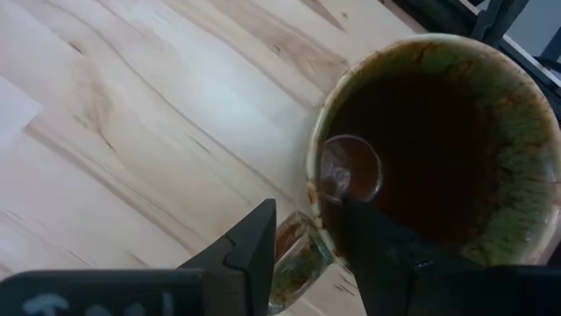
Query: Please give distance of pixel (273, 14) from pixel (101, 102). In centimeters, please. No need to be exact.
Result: Approximately 14 centimeters.
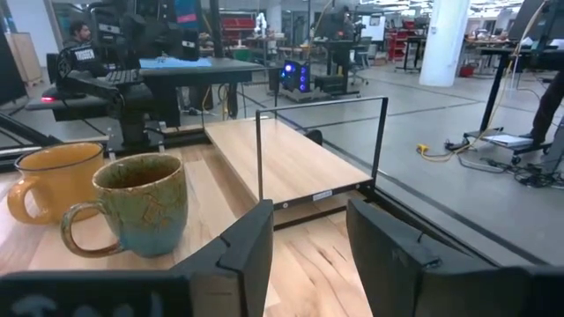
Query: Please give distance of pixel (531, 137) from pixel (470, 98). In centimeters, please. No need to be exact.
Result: Approximately 245 centimeters.
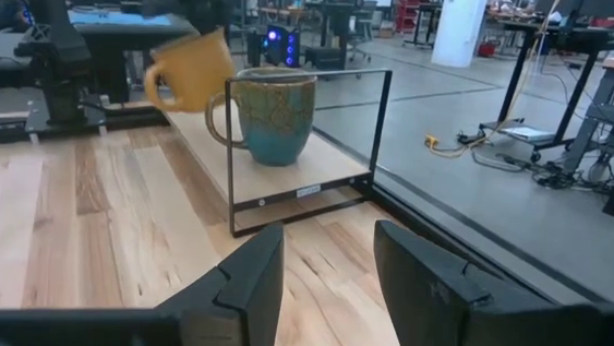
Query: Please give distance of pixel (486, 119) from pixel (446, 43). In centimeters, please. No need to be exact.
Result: Approximately 215 centimeters.
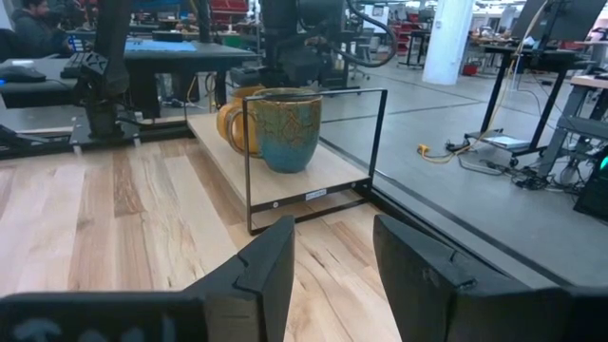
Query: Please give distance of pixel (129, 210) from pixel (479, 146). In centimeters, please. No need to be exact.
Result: Approximately 359 centimeters.
